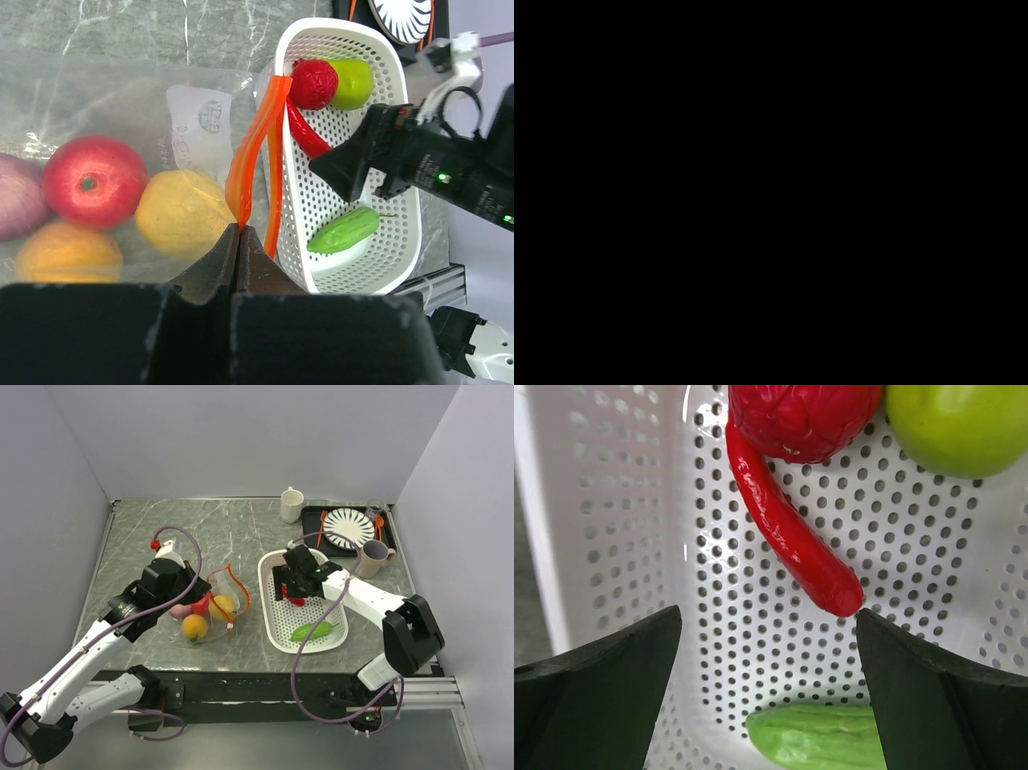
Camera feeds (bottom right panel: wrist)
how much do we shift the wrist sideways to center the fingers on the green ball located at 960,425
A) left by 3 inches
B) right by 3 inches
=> B
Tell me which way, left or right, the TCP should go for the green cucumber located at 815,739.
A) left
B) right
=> B
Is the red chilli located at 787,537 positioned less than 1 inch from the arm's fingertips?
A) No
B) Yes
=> A
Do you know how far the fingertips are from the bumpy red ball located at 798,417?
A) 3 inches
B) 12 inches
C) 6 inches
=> A
